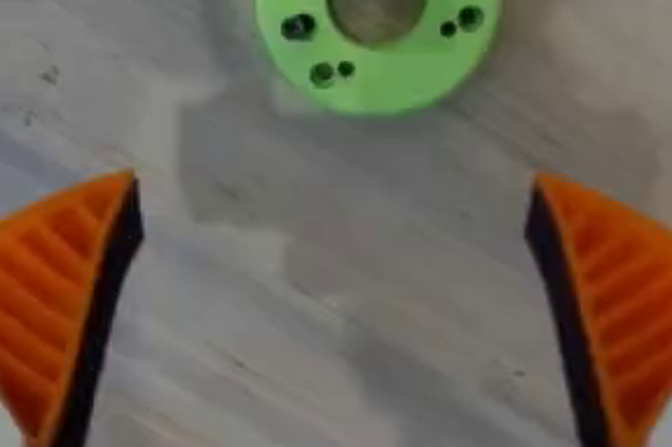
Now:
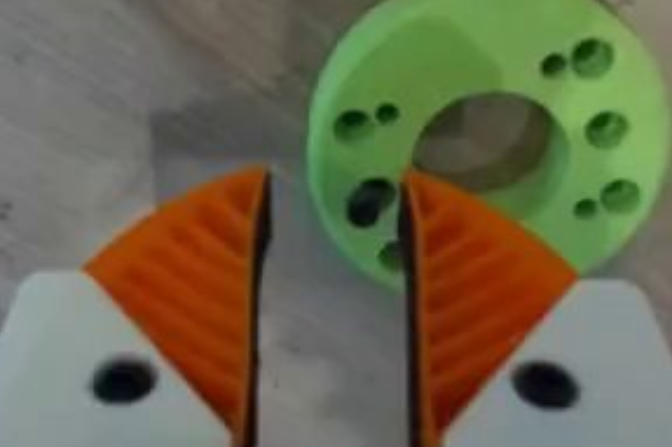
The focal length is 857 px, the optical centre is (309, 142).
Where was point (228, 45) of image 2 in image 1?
out of view
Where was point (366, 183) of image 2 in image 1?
[295, 16]
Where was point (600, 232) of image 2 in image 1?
[462, 47]
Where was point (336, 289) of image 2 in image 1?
[288, 128]
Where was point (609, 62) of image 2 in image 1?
out of view
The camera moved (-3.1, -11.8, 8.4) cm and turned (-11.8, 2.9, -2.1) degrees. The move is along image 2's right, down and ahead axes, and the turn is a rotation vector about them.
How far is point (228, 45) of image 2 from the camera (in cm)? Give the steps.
In image 1: out of view, so can't triangulate
Depth ~ 21.6 cm
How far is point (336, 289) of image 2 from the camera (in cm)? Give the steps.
In image 1: (288, 128)
Lens distortion: small
Corrected for the turn = (288, 128) rotated by (11.8, -2.9, 2.1) degrees = (247, -54)
Shift in y = -54 - 289 = -343 px
Pixels from centre = -54 - 142 = -196 px
Depth = (focal length * move down - pixels from centre * move ahead) / shift = (857 * (-11.8) - (-196) * 8.4) / (-343) = (-10112.6 - (-1646.4)) / (-343) = -8466.2 / (-343) = 24.7 cm
